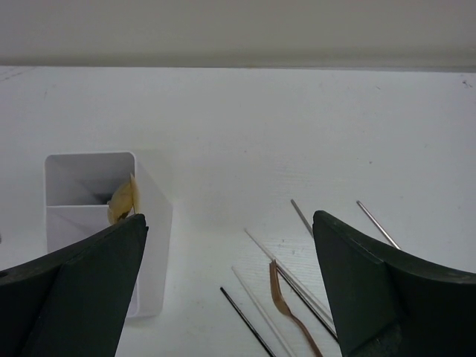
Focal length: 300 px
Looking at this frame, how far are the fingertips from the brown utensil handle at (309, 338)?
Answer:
Around 9.5 in.
